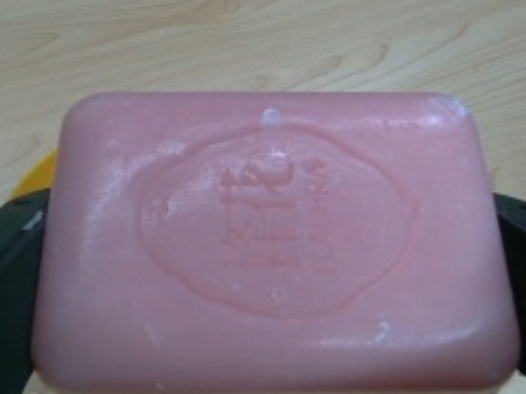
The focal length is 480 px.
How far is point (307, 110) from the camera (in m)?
0.084
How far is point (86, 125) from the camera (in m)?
0.083
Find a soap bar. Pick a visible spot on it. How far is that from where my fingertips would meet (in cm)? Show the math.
Where the fingertips would meet: at (257, 217), depth ≈ 11.4 cm
Soap bar: at (277, 252), depth ≈ 7.6 cm
Ahead = object depth − fingertip depth = 7.6 − 11.4 = -3.8 cm
Right of the fingertips ≈ 0.0 cm
Down from the fingertips ≈ 0.3 cm
Straight-line distance = √(ahead² + right² + down²) = √((-3.8)² + 0.0² + 0.3²) = 3.8 cm
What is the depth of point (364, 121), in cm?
8.3
